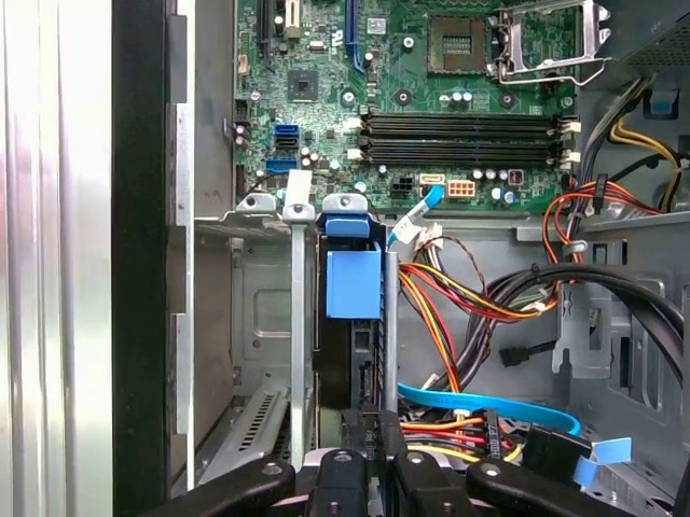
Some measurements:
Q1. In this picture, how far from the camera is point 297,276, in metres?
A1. 0.171m

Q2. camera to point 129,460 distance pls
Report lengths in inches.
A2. 5.9in

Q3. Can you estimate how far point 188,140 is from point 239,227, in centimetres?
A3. 6.4cm

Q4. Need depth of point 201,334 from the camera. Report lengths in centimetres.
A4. 24.1cm

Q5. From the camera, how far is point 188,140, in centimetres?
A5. 15.7cm

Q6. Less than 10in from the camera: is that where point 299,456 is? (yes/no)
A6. Yes

